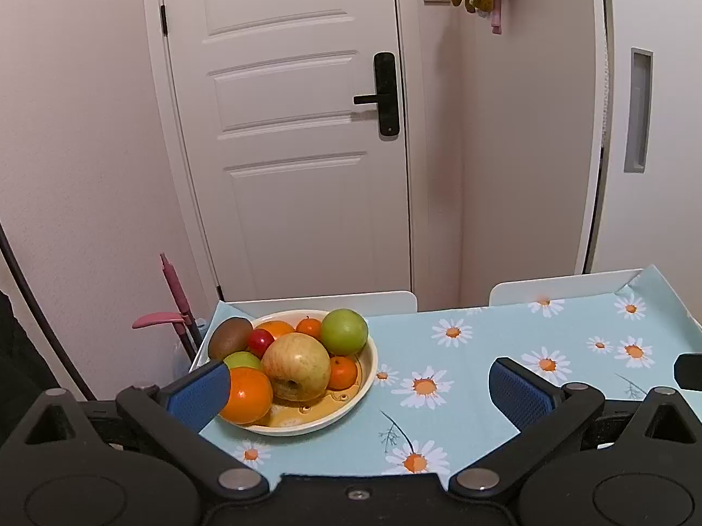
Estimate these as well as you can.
**Question:** Would cropping away the left half of this picture keep the kiwi in view?
Options: yes | no
**Answer:** no

**Question:** To drag the green apple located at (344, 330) away from the kiwi, should I pull it leftward in the picture?
Options: no | yes
**Answer:** no

